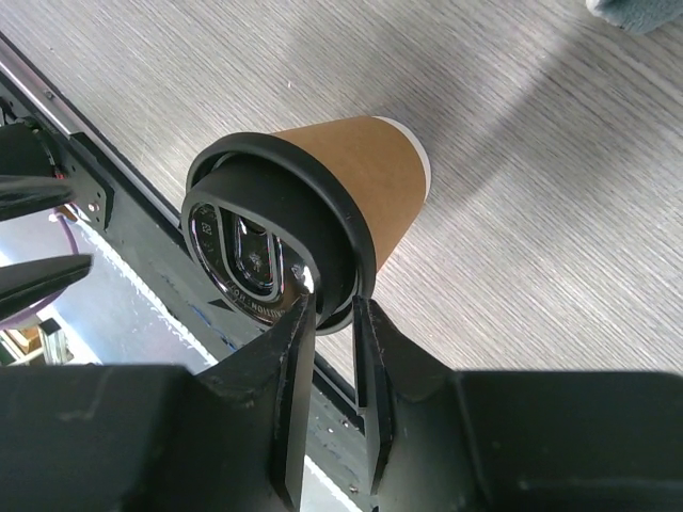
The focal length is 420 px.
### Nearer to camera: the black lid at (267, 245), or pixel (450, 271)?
The black lid at (267, 245).

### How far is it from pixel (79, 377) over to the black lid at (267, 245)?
11.9cm.

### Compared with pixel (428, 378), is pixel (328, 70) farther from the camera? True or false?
True.

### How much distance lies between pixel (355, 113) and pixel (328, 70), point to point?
2.7cm.

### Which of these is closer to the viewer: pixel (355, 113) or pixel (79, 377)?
Pixel (79, 377).

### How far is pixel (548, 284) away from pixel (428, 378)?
16.1cm.

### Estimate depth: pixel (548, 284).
21.0cm.

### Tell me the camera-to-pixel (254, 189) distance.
13.9cm.

